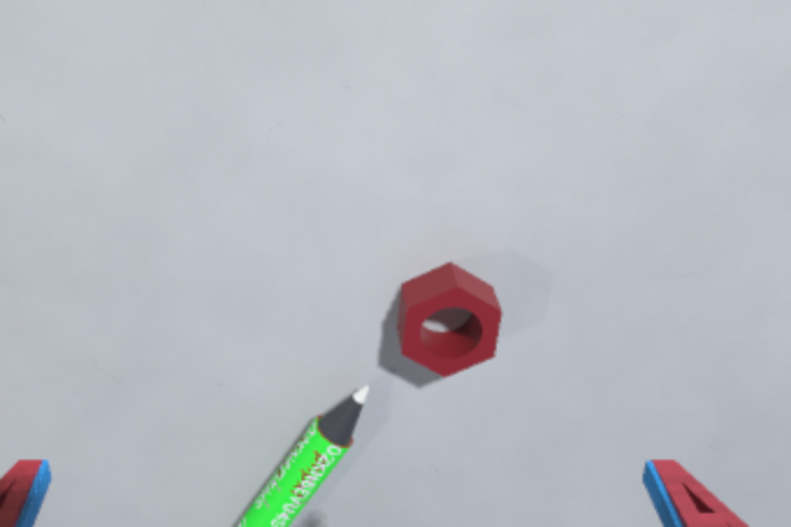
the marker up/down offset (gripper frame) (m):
down 0.131
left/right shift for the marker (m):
left 0.018
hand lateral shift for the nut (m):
right 0.041
